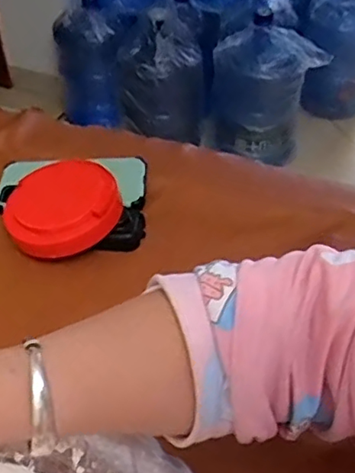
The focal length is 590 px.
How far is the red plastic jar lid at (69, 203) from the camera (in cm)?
60.2
